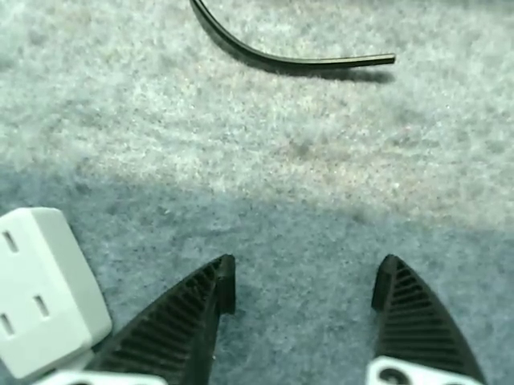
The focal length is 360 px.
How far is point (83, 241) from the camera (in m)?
0.132
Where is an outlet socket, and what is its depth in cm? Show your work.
Pixel: (40, 285)
Opposite edges: (56, 208), (56, 366)
Span in pixels = 366 - 208 = 158 px
Physical span ~ 5.1 cm
Depth = focal length * physical span / span in pixels = 360 * 5.1 / 158 = 11.6 cm
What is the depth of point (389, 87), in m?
0.138
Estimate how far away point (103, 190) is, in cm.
13.6
